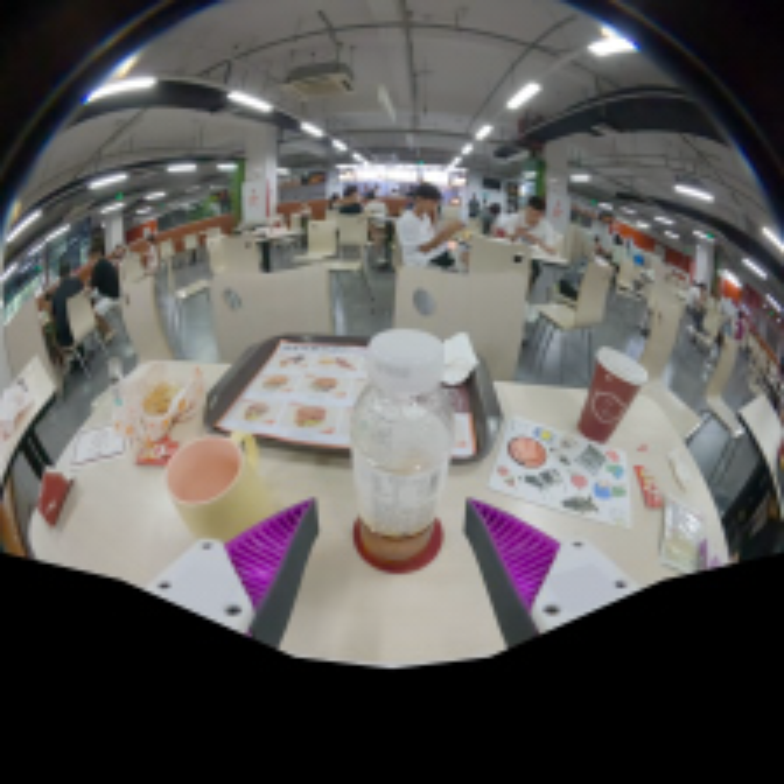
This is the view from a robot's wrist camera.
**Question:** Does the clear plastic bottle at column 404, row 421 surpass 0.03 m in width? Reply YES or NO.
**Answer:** YES

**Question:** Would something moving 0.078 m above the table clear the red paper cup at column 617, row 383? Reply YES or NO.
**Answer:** NO

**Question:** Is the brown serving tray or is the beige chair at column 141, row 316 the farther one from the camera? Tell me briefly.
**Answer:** The beige chair is more distant.

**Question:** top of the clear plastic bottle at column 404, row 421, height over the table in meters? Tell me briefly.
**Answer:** It reaches 0.208 m.

